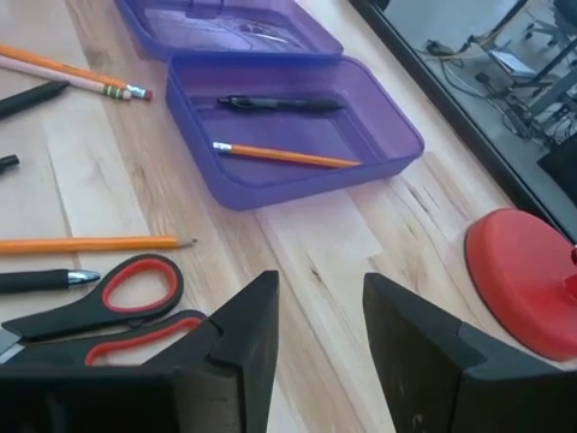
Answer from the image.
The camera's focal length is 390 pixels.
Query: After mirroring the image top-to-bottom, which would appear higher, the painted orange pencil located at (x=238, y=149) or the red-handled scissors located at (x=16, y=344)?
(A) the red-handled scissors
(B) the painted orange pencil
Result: (A)
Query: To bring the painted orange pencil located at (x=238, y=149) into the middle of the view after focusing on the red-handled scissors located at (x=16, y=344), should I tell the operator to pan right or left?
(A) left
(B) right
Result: (B)
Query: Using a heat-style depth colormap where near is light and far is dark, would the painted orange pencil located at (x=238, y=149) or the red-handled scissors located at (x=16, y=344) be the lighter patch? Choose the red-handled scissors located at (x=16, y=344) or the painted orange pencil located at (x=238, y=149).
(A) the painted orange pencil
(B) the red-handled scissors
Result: (B)
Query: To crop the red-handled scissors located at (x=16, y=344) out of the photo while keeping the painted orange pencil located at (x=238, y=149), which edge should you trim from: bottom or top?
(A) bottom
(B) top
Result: (A)
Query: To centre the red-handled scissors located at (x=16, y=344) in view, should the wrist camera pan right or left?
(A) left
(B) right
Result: (A)
